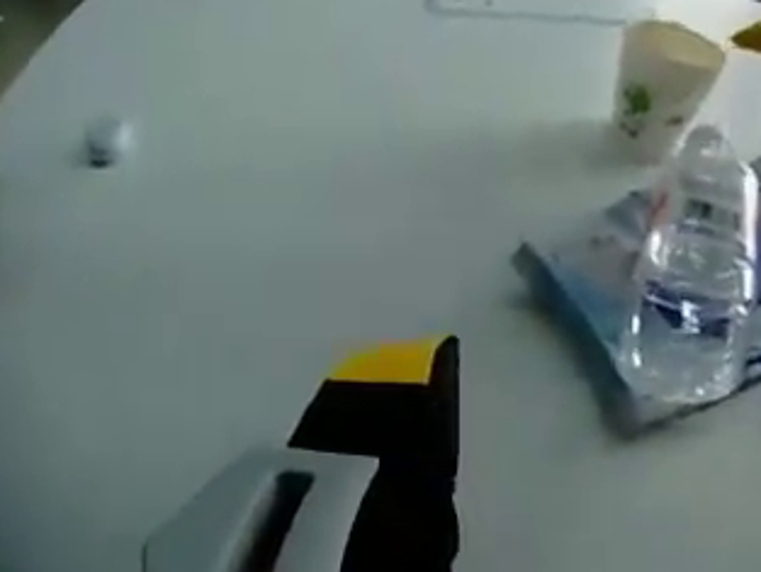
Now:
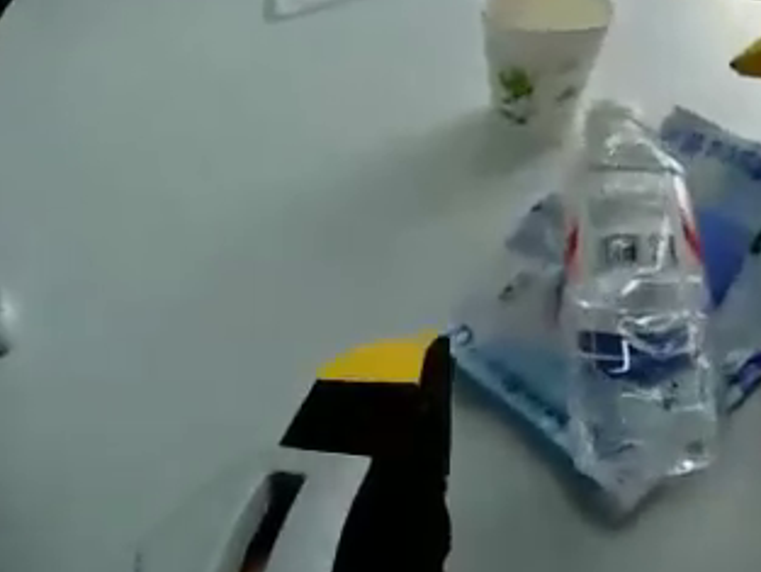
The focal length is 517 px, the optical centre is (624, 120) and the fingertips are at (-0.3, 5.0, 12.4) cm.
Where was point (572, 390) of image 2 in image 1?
[627, 325]
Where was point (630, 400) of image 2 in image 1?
[673, 348]
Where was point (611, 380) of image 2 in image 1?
[664, 327]
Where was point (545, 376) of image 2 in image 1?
[607, 310]
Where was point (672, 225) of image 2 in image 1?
[740, 208]
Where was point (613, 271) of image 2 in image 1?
[684, 238]
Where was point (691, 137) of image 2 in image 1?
out of view
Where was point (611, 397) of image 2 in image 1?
[658, 339]
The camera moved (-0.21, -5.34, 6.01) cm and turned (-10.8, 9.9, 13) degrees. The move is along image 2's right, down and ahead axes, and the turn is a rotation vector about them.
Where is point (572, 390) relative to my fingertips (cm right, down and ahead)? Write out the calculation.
Match in image 1: (627, 325)
Lens distortion: too large to triangulate
Estimated depth ≈ 16.6 cm
Right of the camera ≈ -1.9 cm
Down from the camera ≈ 9.6 cm
From the fingertips = (right, down, depth) − fingertips = (-1.9, 9.6, 16.6) − (-0.3, 5.0, 12.4) = (-1.6, 4.6, 4.2) cm
Between the fingers? no
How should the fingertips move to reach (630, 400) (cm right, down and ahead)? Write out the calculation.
Match in image 1: (673, 348)
Lens distortion: too large to triangulate
Estimated depth ≈ 16.0 cm
Right of the camera ≈ 0.2 cm
Down from the camera ≈ 9.6 cm
From the fingertips = (right, down, depth) − fingertips = (0.2, 9.6, 16.0) − (-0.3, 5.0, 12.4) = (0.5, 4.6, 3.6) cm
Between the fingers? no
